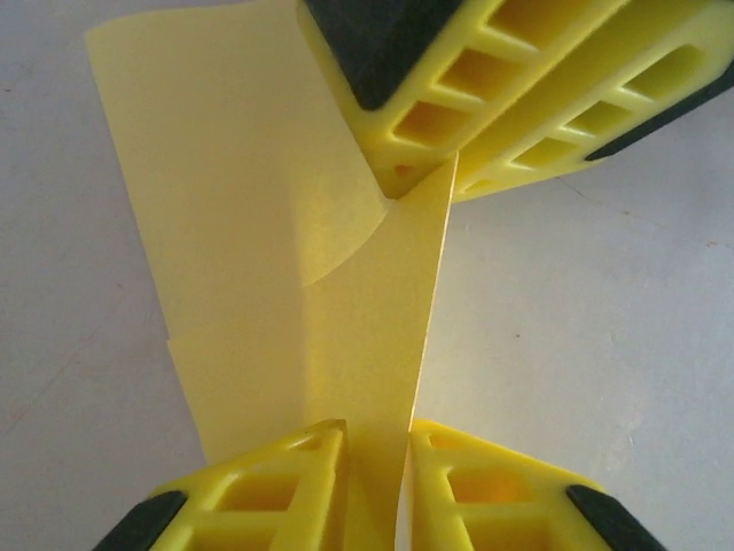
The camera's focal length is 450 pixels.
Question: What's the sideways correction so the jaws line up with the paper at pixel (294,276)? Tell me briefly.
Answer: 21 millimeters to the left, approximately.

Question: Teleop check — nudging the hand 50 millimeters forward, would it still be short of the paper at pixel (294,276)?
Answer: No

